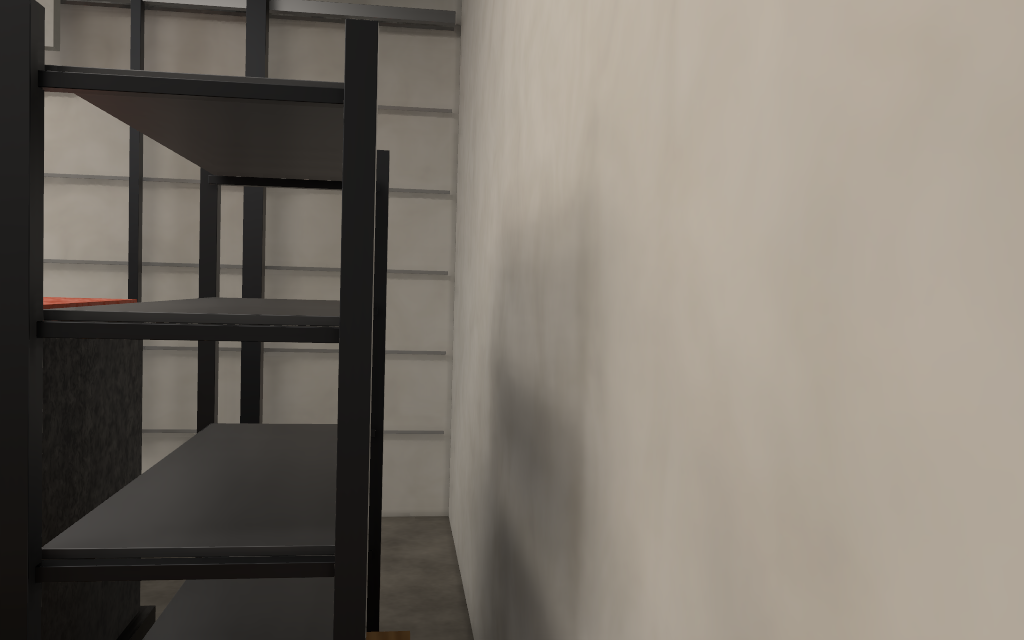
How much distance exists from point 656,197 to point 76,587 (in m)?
2.610

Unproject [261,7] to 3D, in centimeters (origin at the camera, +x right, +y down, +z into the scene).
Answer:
(-156.2, -194.8, 516.9)

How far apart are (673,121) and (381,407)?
2.115 m

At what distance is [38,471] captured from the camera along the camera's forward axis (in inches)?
59.96

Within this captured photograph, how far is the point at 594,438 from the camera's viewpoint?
1563mm

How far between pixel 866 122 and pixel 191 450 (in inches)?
89.37

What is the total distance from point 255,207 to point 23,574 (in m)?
3.975

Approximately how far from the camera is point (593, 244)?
1.607 metres

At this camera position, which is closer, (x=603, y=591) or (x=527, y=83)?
(x=603, y=591)

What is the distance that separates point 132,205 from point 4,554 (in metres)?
4.193

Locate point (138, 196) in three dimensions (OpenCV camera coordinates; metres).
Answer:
(-2.358, -0.780, 5.234)

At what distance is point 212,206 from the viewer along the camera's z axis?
2940mm

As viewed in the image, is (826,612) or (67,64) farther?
(67,64)

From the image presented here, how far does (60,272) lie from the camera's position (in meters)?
5.399

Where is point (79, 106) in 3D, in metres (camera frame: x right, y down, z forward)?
(-2.802, -1.383, 5.371)

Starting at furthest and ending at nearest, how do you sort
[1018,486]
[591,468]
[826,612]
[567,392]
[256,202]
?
1. [256,202]
2. [567,392]
3. [591,468]
4. [826,612]
5. [1018,486]

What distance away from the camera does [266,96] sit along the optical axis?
1.536m

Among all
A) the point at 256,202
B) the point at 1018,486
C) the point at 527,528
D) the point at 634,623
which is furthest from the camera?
the point at 256,202

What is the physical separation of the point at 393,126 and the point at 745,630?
5151mm

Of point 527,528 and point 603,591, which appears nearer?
point 603,591

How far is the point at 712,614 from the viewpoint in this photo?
965 millimetres

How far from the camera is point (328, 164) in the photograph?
257.4 cm

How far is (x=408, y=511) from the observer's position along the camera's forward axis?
18.923 ft
